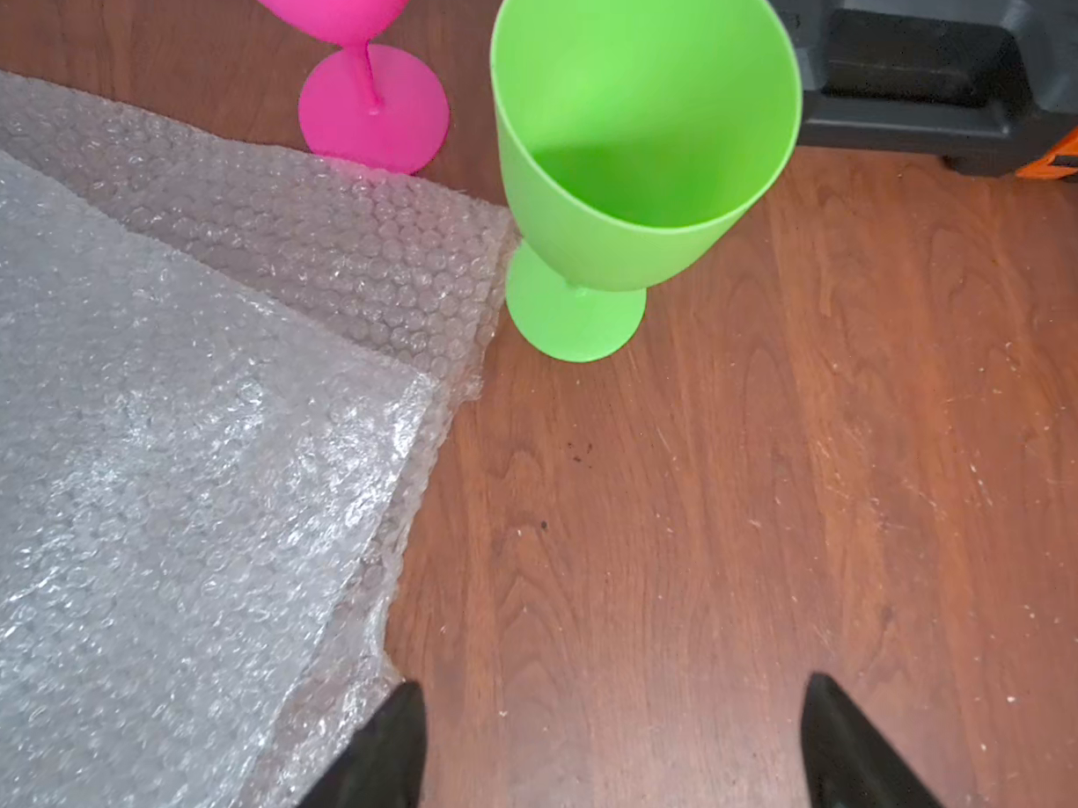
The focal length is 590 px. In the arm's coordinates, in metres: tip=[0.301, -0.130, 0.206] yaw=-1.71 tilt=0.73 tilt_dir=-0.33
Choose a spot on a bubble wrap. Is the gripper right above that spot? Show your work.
Bubble wrap: pixel (377, 253)
Spot straight below the gripper: (555, 573)
Error right in the picture ≈ -0.090 m
Error up in the picture ≈ 0.141 m
Picture right, in the arm's axes = (cos(yaw), sin(yaw)) = (cos(-1.71), sin(-1.71)) = (-0.139, -0.990)
Picture up, in the arm's axes = (-sin(yaw), cos(yaw)) = (0.990, -0.139)
Move = error right × picture right + error up × picture up = -0.090 × (-0.139, -0.990) + 0.141 × (0.990, -0.139) = (0.152, 0.070) m
Goal = tip + move = (0.301, -0.130) + (0.152, 0.070) = (0.453, -0.060) m
Length of the move = √(0.152² + 0.070²) = 0.167 m
Lined up (within 0.02 m)? 0.167 ≥ 0.02, so no
